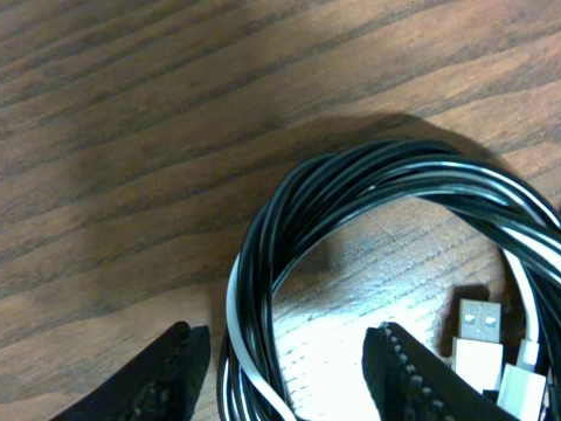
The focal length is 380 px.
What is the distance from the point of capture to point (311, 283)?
0.391ft

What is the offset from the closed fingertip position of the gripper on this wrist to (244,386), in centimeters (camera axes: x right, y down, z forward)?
(-1.1, 1.6, 1.1)

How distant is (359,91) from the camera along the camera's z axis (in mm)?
112

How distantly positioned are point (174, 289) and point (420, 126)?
90 mm

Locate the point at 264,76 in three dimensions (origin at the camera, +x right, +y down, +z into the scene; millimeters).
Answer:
(-5, -39, 111)

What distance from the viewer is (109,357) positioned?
12.1cm

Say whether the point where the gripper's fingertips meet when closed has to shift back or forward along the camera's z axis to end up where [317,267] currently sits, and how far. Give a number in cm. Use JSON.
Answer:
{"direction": "forward", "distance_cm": 2.3}

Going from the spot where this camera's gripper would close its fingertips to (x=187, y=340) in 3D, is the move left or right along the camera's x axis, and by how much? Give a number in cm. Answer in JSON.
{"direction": "left", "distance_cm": 2.5}

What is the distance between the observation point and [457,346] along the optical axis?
11.5 centimetres

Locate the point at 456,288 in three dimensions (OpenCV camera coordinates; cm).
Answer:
(5.7, 2.5, 12.1)

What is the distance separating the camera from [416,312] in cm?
12.1

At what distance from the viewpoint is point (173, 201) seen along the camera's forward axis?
115mm

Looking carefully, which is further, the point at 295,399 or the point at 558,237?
the point at 295,399

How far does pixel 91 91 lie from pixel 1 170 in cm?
3.6

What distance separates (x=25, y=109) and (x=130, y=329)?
7.3 centimetres

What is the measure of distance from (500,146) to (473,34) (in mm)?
35

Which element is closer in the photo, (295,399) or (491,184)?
(491,184)

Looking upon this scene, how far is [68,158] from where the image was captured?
0.11m

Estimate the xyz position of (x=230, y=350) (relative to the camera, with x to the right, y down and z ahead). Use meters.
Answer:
(-0.014, 0.039, 0.105)

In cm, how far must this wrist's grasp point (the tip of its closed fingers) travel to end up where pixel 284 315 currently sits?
2.5

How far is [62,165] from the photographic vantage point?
0.11 m

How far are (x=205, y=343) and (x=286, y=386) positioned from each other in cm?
3.2

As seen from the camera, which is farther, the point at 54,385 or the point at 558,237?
the point at 54,385

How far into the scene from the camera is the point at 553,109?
11.4 cm

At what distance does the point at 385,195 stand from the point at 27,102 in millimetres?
106
